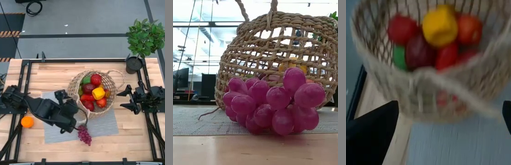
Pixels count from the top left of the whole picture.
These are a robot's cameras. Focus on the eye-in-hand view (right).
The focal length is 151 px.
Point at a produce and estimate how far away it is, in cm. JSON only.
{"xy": [438, 35], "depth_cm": 31.9}
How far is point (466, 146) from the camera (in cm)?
36.9
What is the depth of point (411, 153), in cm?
42.4
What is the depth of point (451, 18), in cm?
31.8
